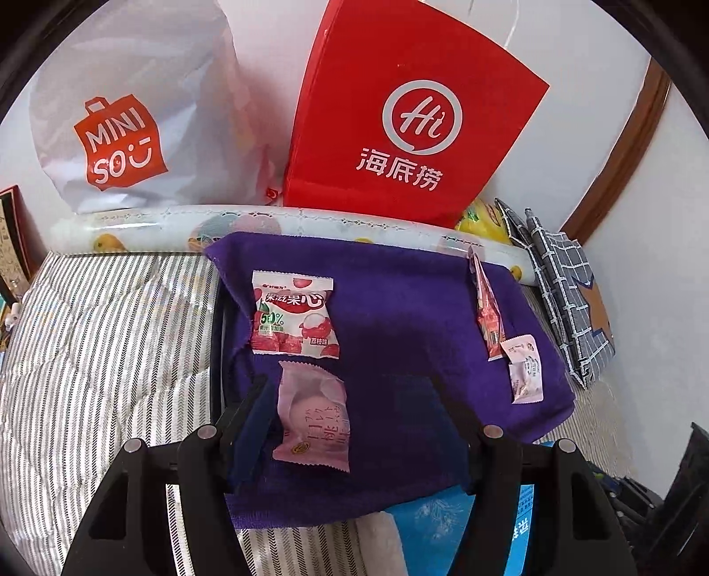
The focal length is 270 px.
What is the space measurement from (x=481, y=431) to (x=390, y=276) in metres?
0.20

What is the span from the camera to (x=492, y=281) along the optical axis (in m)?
0.30

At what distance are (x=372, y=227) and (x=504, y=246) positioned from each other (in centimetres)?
21.6

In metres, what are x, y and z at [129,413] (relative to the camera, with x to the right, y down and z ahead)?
(-0.150, 0.071, 0.130)

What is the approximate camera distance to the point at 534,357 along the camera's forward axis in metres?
0.24

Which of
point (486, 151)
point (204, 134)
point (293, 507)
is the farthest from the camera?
point (486, 151)

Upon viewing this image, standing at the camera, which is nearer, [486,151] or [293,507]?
[293,507]

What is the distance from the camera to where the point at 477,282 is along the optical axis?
0.858 feet

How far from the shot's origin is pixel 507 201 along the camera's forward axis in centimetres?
45.5

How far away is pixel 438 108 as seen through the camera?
0.656 feet

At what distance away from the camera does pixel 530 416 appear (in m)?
0.22

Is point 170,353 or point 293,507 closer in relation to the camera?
point 293,507

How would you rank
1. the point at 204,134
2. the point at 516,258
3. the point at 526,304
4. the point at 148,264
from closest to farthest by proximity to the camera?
the point at 204,134, the point at 148,264, the point at 526,304, the point at 516,258

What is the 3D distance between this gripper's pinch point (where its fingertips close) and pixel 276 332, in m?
0.07

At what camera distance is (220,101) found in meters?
0.15

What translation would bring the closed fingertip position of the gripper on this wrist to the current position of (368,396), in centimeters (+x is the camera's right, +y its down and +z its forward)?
(1.4, 2.9, 6.0)

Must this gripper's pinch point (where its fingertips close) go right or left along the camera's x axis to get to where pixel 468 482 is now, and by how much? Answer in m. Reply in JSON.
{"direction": "right", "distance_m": 0.034}

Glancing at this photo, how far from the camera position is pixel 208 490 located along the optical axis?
0.05 meters

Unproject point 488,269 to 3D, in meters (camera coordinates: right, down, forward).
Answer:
(0.171, -0.048, 0.301)

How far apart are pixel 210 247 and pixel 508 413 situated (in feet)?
0.98

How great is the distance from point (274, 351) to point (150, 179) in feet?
0.61

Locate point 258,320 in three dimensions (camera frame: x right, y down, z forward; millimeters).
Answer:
(-64, 9, 184)

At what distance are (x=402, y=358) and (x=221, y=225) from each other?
186 millimetres

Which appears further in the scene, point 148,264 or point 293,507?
point 148,264

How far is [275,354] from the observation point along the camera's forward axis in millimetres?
184

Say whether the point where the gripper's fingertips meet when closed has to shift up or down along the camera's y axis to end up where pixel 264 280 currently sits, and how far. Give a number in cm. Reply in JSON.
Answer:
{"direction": "up", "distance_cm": 5.7}

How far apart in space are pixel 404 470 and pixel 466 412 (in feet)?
0.36
